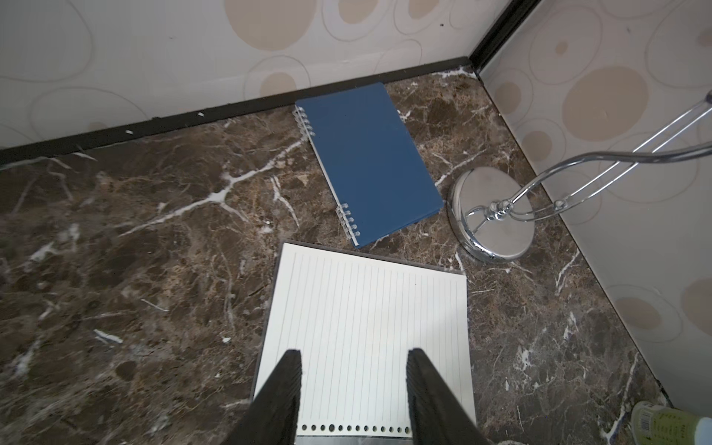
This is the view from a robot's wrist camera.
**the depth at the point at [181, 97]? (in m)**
0.321

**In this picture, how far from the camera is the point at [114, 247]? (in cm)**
25.6

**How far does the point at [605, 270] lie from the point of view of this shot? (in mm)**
472

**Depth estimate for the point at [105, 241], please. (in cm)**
25.6

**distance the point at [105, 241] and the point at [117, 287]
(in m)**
0.047

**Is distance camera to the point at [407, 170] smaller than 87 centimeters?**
Yes

